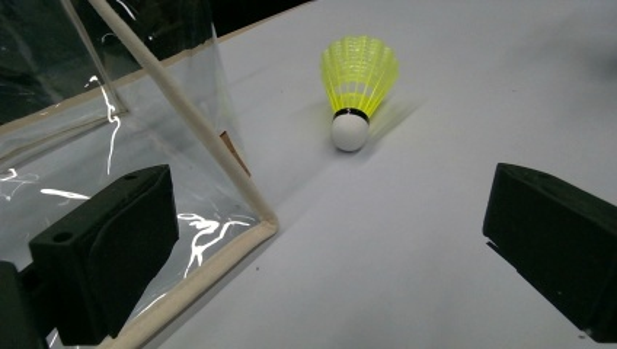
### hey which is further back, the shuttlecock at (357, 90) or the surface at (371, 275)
the shuttlecock at (357, 90)

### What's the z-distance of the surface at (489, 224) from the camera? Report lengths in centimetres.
7.6 centimetres

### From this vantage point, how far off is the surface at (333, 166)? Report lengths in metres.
0.219 metres

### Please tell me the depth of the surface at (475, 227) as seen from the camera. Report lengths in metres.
0.168 metres

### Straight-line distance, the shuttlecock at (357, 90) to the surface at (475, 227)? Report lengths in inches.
4.7 inches

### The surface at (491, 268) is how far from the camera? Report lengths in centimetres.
14.9 centimetres

